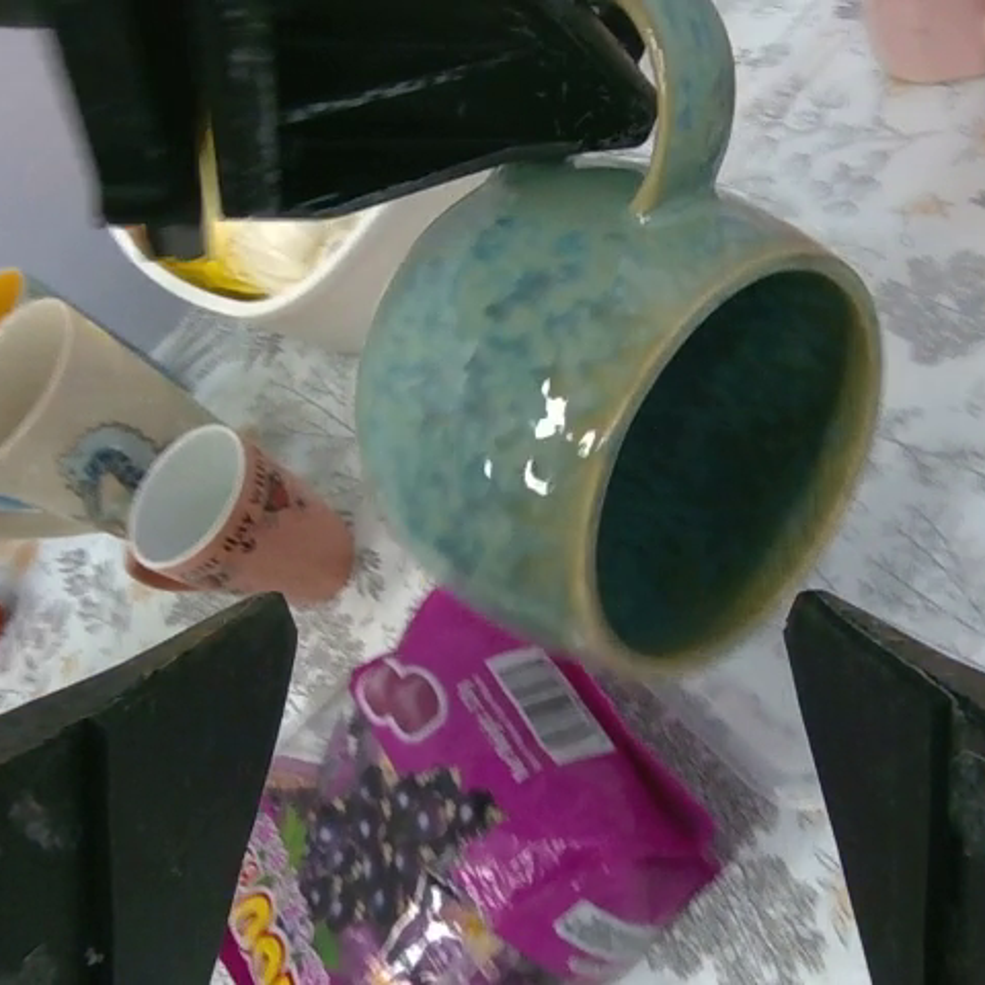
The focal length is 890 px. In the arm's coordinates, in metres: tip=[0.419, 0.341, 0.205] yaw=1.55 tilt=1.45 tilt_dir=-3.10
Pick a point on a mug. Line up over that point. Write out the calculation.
Mug: pixel (548, 390)
Going straight down, the gripper lands at: (566, 632)
Gap right in the picture ≈ 0.011 m, ignoring height (the point only appears left of the landing spot because of the viewpoint)
Gap up in the picture ≈ 0.031 m
Picture right, in the arm's axes = (cos(yaw), sin(yaw)) = (cos(1.55), sin(1.55)) = (0.021, 1.000)
Picture up, in the arm's axes = (-sin(yaw), cos(yaw)) = (-1.000, 0.021)
Move = gap right × picture right + gap up × picture up = 0.011 × (0.021, 1.000) + 0.031 × (-1.000, 0.021) = (-0.031, 0.012) m
Goal = tip + move = (0.419, 0.341) + (-0.031, 0.012) = (0.388, 0.353) m
Length of the move = √((-0.031)² + 0.012²) = 0.033 m
Already lined up (within 0.02 m)? 0.033 ≥ 0.02, so no
